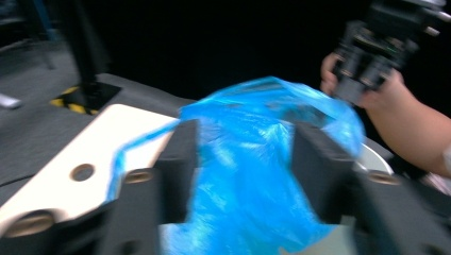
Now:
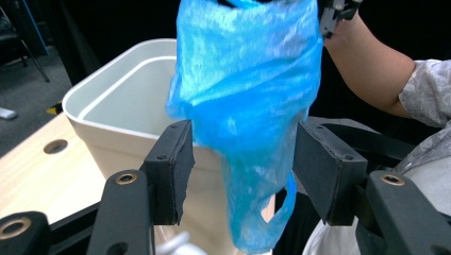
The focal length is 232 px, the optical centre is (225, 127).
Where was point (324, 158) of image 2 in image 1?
on the gripper
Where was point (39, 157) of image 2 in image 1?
[67, 184]
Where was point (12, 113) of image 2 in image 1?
[16, 102]
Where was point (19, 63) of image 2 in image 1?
[20, 46]
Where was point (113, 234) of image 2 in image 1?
on the gripper
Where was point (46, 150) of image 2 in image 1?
[73, 173]
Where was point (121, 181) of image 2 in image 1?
on the gripper
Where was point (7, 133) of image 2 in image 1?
[10, 124]
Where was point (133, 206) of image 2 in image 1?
on the gripper
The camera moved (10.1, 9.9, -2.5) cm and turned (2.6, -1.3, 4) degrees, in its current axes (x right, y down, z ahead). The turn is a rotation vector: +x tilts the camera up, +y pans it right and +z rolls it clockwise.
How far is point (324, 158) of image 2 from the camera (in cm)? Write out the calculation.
Match in image 1: it moves with the camera, so can't triangulate
Depth ≈ 8.1 cm
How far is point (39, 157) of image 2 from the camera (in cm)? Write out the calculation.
Match in image 1: (67, 184)
Lens distortion: small
With the camera's turn undone = (67, 184) rotated by (-2.6, 1.3, -4) degrees = (77, 205)
Shift in y = 205 - 157 = 48 px
Pixels from centre = 205 - 127 = 78 px
Depth = (focal length × move down - pixels from centre × move ahead) / shift = (232 × 9.9 - 78 × (-2.5)) / 48 = (2296.8 - (-195)) / 48 = 2491.8 / 48 = 51.9 cm
